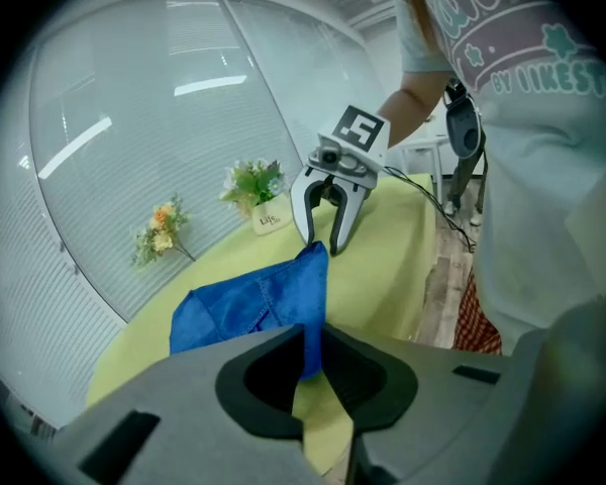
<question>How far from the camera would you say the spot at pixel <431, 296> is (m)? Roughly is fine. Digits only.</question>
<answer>0.76</answer>
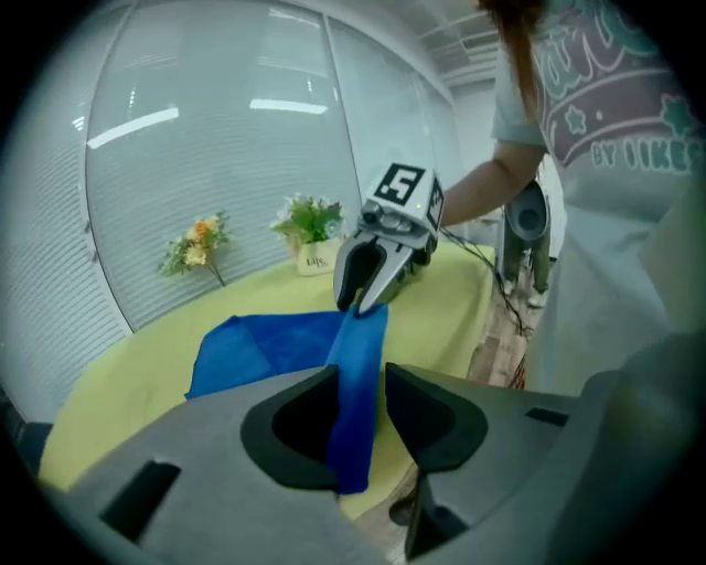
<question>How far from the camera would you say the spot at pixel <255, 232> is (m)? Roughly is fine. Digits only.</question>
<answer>0.53</answer>
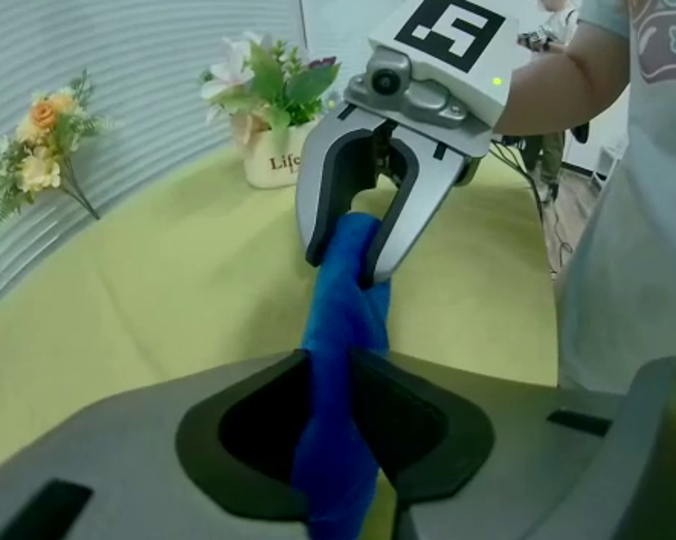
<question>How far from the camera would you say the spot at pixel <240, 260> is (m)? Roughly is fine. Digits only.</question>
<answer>0.20</answer>
